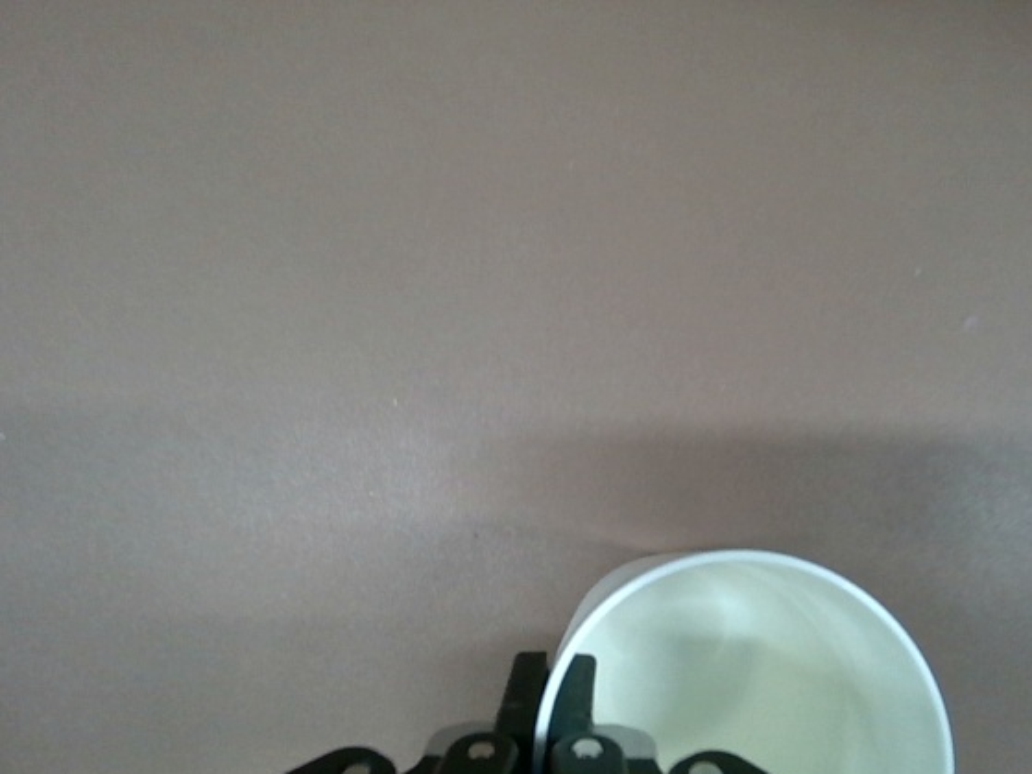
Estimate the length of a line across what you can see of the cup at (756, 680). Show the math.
True size ~ 7.6 cm
Edge pixels: (570, 624), (952, 739)
Size in pixels = sqrt((952 - 570)**2 + (739 - 624)**2) = 399 px
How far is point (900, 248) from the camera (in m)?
0.22
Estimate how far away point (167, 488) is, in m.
0.22
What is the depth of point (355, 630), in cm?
21.4
